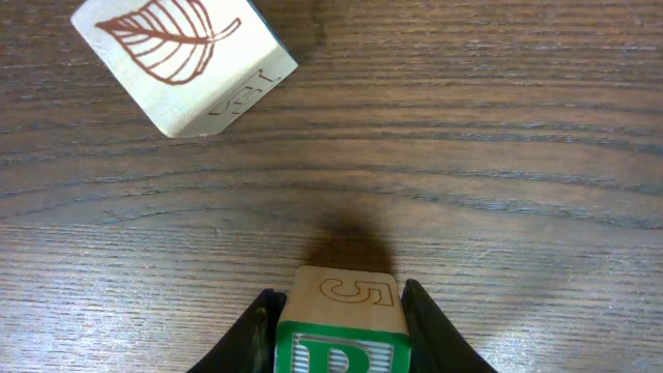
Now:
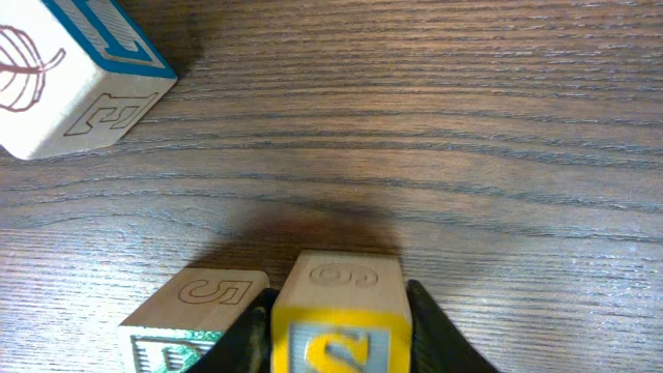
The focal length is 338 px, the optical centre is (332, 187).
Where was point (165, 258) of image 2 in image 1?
[260, 255]
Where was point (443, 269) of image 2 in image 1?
[555, 263]
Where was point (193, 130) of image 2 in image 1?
[306, 118]
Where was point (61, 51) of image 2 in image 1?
[236, 20]
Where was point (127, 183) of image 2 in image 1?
[228, 175]
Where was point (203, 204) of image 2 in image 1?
[310, 197]
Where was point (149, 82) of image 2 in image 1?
[287, 63]
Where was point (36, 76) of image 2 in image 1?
[204, 46]
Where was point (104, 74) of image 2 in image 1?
[275, 46]
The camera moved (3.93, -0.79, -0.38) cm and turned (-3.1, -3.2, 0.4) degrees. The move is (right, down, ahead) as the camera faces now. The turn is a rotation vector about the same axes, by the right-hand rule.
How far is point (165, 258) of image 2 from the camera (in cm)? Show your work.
Same point in image 1: (260, 255)
Lens distortion: small
With the camera's turn undone = (260, 255) rotated by (3.1, 3.2, -0.4) degrees = (281, 236)
Disparity in x = 281 - 165 = 116 px
Pixels from centre = 281 - 332 = -51 px
Depth = (focal length * move right - pixels from centre * move ahead) / disparity = (338 * 3.93 - (-51) * (-0.38)) / 116 = (1328.34 - 19.38) / 116 = 1308.96 / 116 = 11.3 cm
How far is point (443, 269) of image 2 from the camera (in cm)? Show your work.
Same point in image 1: (555, 263)
Lens distortion: small
With the camera's turn undone = (555, 263) rotated by (3.1, 3.2, -0.4) degrees = (581, 245)
Disparity in x = 581 - 443 = 138 px
Pixels from centre = 581 - 332 = 249 px
Depth = (focal length * move right - pixels from centre * move ahead) / disparity = (338 * 3.93 - 249 * (-0.38)) / 138 = (1328.34 - (-94.62)) / 138 = 1422.96 / 138 = 10.3 cm
